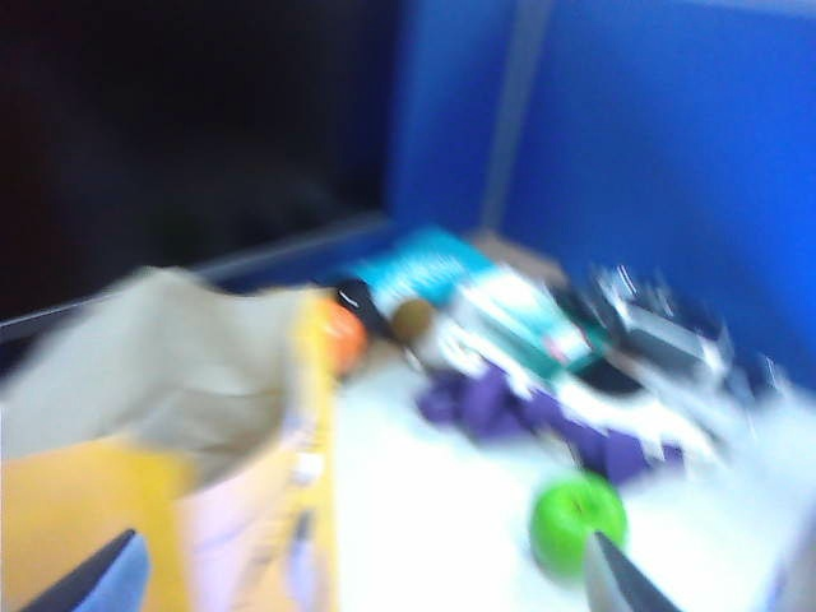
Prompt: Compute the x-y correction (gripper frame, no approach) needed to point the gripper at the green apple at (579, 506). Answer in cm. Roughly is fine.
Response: Move the gripper 13 centimetres to the right and 28 centimetres down.

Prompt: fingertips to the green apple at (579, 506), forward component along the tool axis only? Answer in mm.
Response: I'd say 263 millimetres.

